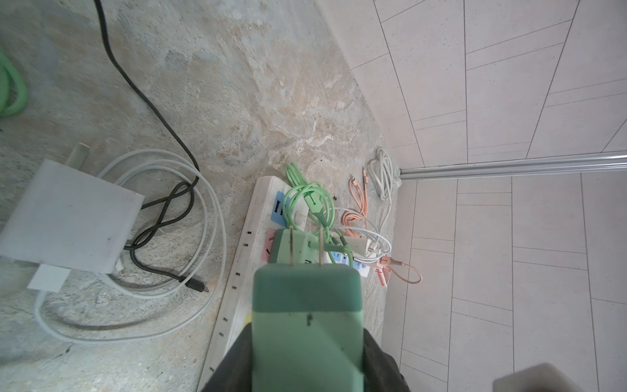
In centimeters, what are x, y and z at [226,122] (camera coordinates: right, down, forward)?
(-8.2, -8.6, 23.4)

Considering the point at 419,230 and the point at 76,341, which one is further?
the point at 419,230

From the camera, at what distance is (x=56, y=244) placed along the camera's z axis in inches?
4.78

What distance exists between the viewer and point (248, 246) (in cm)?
23.3

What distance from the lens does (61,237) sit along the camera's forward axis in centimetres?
12.3

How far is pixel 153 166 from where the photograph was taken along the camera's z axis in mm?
181

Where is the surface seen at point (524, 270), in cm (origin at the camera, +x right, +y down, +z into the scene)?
(59.4, 15.5, 58.5)

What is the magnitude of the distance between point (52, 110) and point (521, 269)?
2.945 ft

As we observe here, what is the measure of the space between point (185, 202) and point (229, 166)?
0.191 feet

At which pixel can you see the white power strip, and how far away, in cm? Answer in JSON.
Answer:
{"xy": [237, 271], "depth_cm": 23.1}

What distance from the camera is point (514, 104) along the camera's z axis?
0.489 meters

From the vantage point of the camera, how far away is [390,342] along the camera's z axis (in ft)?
2.332

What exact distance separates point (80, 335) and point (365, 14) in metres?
0.544

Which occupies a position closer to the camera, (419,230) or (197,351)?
(197,351)

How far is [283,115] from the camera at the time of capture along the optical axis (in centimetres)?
30.3

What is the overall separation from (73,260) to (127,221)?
3.2 cm

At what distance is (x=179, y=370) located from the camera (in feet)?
0.663

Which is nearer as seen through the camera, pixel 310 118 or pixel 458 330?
pixel 310 118
